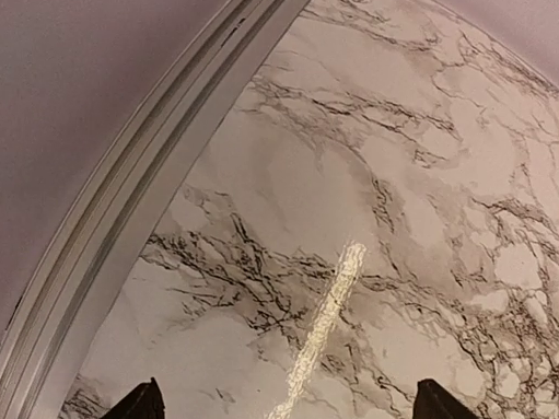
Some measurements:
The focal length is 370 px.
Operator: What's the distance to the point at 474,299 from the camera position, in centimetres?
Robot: 24.9 centimetres from the camera.
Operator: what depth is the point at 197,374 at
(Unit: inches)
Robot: I'd estimate 8.2 inches.
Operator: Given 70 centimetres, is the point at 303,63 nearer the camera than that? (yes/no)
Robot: Yes.
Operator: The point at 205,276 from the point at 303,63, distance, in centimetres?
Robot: Just about 18.1 centimetres.
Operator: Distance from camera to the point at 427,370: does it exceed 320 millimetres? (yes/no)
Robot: No.
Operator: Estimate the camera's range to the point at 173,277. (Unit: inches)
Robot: 8.8 inches from the camera.
